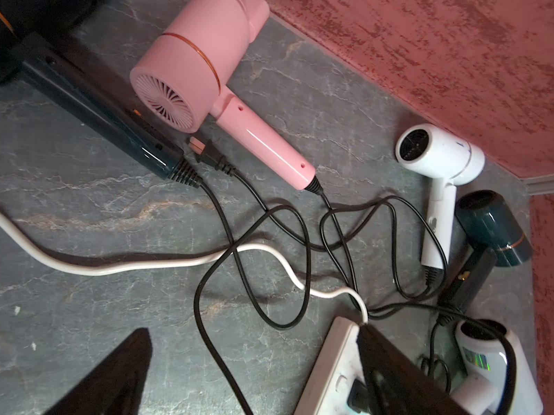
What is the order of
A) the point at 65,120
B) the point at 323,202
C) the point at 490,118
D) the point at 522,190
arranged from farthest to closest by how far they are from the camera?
1. the point at 522,190
2. the point at 490,118
3. the point at 323,202
4. the point at 65,120

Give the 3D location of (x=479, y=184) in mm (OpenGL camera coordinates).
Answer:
(410, 45, -521)

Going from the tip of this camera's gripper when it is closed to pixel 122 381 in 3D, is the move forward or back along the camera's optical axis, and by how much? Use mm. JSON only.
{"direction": "back", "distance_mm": 24}

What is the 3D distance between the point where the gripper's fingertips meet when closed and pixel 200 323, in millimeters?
150

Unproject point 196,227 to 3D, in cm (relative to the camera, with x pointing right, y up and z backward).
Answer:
(-8.4, -1.9, -23.4)

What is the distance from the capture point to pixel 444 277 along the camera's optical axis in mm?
375

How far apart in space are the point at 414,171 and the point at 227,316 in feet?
1.130

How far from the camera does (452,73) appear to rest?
38.9cm

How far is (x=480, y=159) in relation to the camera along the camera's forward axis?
1.272ft

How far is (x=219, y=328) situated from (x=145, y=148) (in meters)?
0.177

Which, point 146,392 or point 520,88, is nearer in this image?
point 146,392

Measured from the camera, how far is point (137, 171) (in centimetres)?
21.2

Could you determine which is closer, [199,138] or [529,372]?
[199,138]

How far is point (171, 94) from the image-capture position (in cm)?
18.6

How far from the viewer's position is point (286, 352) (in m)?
0.268

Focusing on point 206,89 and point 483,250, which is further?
point 483,250

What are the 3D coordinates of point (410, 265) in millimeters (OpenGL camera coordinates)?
(206, -85, -390)

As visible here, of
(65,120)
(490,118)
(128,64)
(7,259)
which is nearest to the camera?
(7,259)

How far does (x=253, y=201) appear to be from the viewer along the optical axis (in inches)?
10.63

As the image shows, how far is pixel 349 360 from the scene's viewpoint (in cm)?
27.1

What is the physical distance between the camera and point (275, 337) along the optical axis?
0.866 feet

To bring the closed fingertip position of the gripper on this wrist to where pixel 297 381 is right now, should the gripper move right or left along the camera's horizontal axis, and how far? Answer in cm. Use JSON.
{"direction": "right", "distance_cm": 3.2}

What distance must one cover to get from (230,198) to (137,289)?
122mm

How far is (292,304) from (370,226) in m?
0.163

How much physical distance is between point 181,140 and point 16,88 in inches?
5.35

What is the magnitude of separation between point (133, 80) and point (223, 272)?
0.612 ft

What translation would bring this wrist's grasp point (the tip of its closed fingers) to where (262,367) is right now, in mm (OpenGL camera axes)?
(-7, -112, -158)
